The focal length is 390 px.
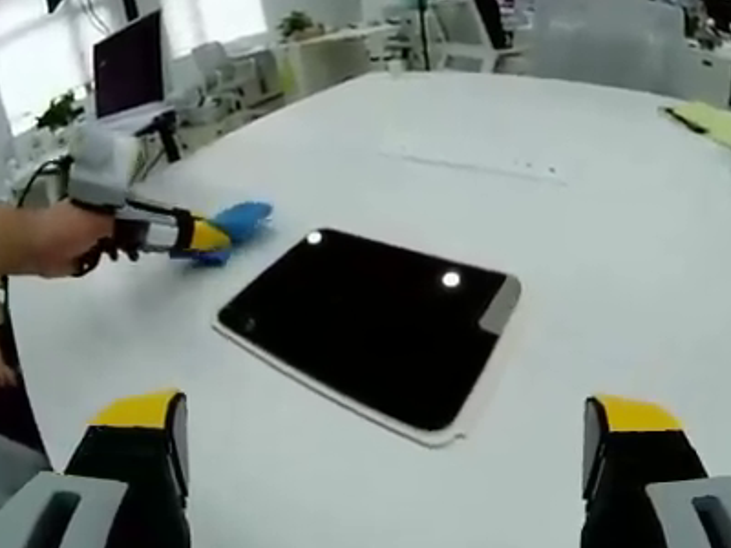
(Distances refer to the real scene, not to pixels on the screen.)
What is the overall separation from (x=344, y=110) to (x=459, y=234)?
1.849ft

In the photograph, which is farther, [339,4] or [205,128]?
[339,4]

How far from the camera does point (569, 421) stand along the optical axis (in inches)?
8.07

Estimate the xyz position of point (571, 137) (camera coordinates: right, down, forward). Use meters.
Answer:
(0.330, -0.209, 0.526)

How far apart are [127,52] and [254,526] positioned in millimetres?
974

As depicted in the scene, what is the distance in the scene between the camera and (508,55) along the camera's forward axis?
1.852 metres

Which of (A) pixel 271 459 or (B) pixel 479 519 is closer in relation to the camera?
(B) pixel 479 519

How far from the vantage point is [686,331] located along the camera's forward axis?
0.223 m

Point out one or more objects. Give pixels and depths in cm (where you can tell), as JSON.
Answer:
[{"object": "table", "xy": [675, 238], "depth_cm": 30.3}, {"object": "cloth", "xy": [240, 221], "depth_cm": 40.4}, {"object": "mirror", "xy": [373, 322]}]

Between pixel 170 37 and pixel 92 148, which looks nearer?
pixel 92 148

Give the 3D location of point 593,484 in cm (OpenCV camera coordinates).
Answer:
(5.7, 5.6, 7.6)

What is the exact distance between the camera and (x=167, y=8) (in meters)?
3.293

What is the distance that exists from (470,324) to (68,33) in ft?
15.489

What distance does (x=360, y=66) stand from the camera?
3.859 meters

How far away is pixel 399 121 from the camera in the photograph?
0.686 meters

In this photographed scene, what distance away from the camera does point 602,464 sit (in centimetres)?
7.5

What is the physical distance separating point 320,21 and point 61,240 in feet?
19.758

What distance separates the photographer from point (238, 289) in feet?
1.195
